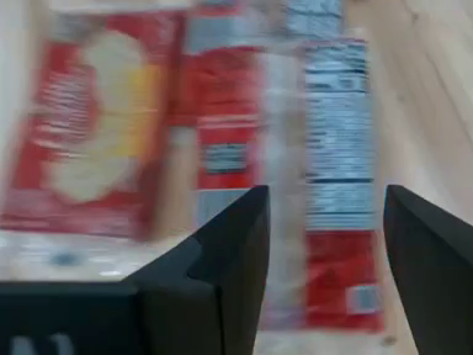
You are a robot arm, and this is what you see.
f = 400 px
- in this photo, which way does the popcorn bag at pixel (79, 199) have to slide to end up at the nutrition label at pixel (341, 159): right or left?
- Right.
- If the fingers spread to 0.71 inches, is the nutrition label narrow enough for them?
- No.
